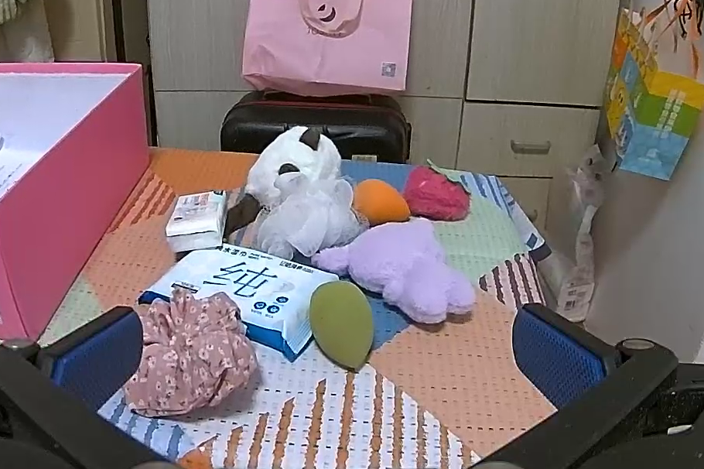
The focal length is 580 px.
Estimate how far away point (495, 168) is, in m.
1.32
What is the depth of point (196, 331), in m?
0.32
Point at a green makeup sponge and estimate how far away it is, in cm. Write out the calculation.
Pixel: (340, 324)
Opposite edges: (341, 280), (341, 367)
Size in pixels = 367 - 280 = 87 px
Real size: about 5.4 cm
Distance from the camera = focal length * real size / size in pixels = 580 * 5.4 / 87 = 36.0 cm
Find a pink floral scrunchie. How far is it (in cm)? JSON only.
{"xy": [192, 363], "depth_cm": 29.6}
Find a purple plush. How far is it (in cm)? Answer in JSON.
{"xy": [401, 265], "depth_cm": 39.3}
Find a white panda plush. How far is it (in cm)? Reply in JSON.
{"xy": [287, 162], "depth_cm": 47.9}
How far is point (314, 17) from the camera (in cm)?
106.3
